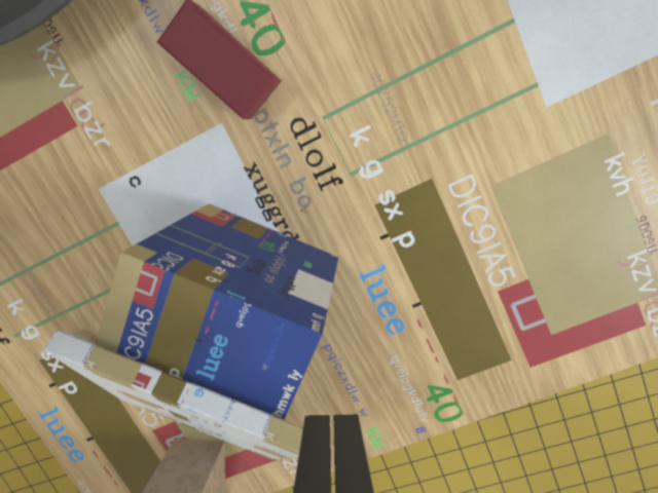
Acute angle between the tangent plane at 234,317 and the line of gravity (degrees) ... 90
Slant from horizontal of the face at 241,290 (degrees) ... 90
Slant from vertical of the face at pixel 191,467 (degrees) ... 0
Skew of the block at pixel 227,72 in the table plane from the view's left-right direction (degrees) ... 42
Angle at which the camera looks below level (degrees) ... 74
